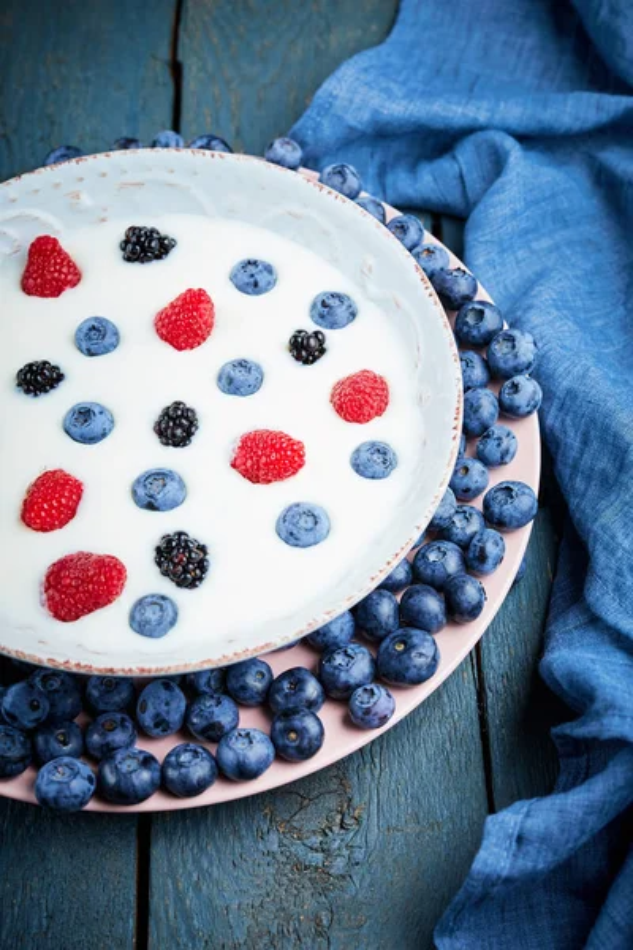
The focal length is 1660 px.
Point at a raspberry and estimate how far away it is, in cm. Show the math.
Location: (83, 585)
Edge pixels: (46, 602), (124, 566)
Size in pixels = sqrt((124 - 46)**2 + (602 - 566)**2) = 86 px
Physical size ~ 2.2 cm
Depth = focal length * physical size / size in pixels = 1660 * 2.2 / 86 = 42.5 cm
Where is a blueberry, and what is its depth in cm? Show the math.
Location: (407, 657)
Edge pixels: (379, 668), (435, 645)
Size in pixels = sqrt((435 - 379)**2 + (668 - 645)**2) = 61 px
Physical size ~ 1.6 cm
Depth = focal length * physical size / size in pixels = 1660 * 1.6 / 61 = 43.5 cm
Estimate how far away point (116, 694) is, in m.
0.44
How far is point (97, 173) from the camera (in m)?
0.47
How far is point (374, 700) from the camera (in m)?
0.43
